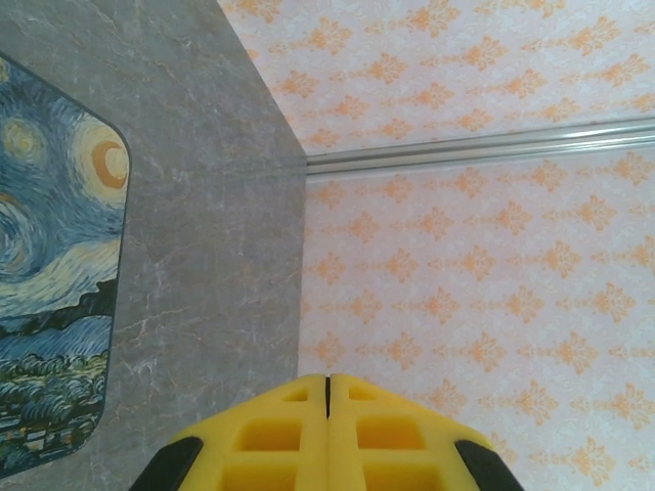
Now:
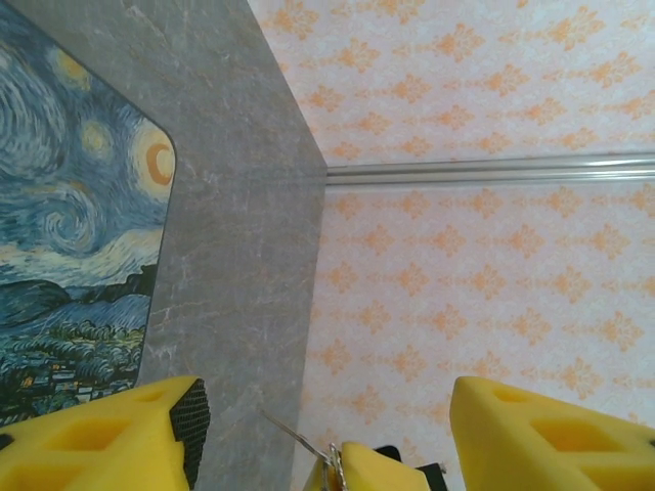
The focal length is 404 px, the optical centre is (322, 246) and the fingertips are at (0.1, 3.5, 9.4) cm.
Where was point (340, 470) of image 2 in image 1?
out of view
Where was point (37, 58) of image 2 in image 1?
out of view
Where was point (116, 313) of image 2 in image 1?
[69, 341]
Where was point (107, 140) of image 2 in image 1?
[39, 141]
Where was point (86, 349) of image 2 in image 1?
[33, 387]
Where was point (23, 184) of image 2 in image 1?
out of view
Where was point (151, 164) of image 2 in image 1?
[99, 165]
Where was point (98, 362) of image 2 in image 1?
[51, 400]
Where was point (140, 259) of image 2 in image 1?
[95, 275]
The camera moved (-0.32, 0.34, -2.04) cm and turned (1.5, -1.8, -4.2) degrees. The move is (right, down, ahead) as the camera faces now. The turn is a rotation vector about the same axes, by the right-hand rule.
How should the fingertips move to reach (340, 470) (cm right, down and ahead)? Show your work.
In image 1: out of view, so can't triangulate
Depth ~ 12.0 cm
Right of the camera = (x - centre x) * depth / focal length = (340 - 322) * 12.0 / 404 = 0.5 cm
Down from the camera = (y - centre y) * depth / focal length = (470 - 246) * 12.0 / 404 = 6.7 cm
From the fingertips = (right, down, depth) - fingertips = (0.5, 6.7, 12.0) - (0.1, 3.5, 9.4) = (0.4, 3.2, 2.6) cm
Would the fingertips close on that exact spot? no
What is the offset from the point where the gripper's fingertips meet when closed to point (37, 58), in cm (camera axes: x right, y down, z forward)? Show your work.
In image 1: out of view, so can't triangulate
Depth ~ 13.1 cm
Right of the camera ~ -9.4 cm
Down from the camera ~ -6.2 cm
From the fingertips = (right, down, depth) - fingertips = (-9.4, -6.2, 13.1) - (0.1, 3.5, 9.4) = (-9.5, -9.7, 3.7) cm
Would the fingertips close on that exact spot? no
